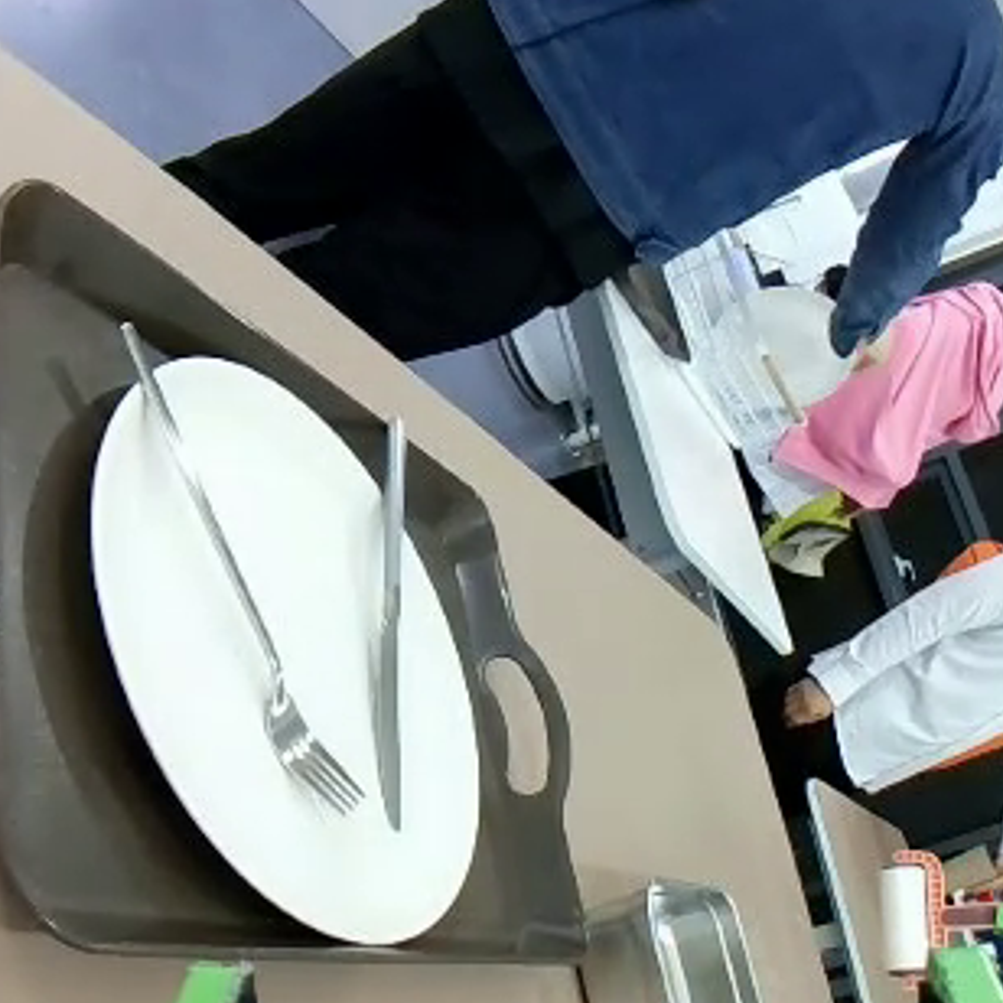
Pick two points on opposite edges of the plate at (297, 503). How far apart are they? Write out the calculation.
True size ≈ 24.8 cm
Edge pixels: (158, 370), (410, 936)
Size in pixels = √((410 - 158)² + (936 - 370)²) = 620 px
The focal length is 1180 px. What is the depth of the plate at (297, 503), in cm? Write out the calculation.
Distance from the camera = focal length · true size / size in pixels = 1180 · 24.8 / 620 = 47.2 cm
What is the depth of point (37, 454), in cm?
37.5
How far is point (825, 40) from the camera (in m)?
1.041
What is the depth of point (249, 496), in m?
0.481
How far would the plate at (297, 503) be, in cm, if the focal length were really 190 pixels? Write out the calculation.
Distance from the camera = focal length · true size / size in pixels = 190 · 24.8 / 620 = 7.6 cm
